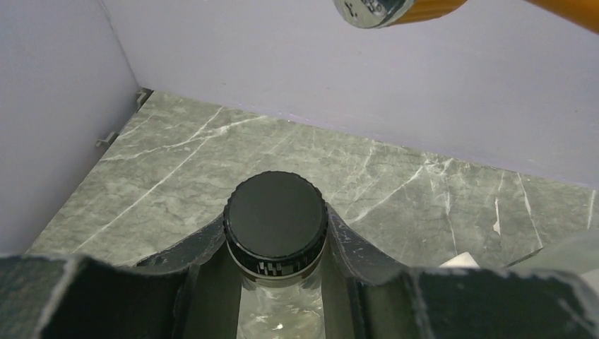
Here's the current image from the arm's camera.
1. Which is nearer to us in this shot, point (297, 34) or point (257, 240)?
(a) point (257, 240) (b) point (297, 34)
a
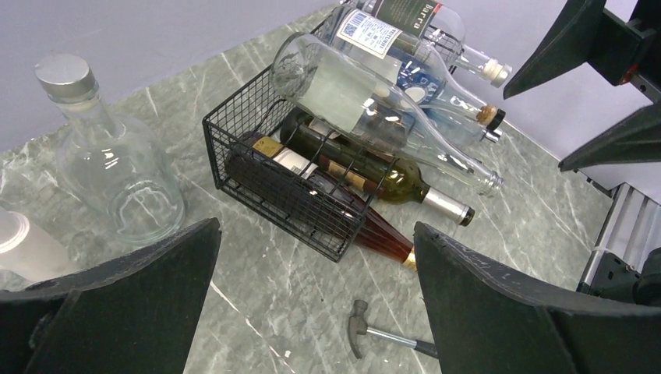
2. Which is nearer to us in this shot, point (29, 29) or point (197, 30)?
(a) point (197, 30) (b) point (29, 29)
b
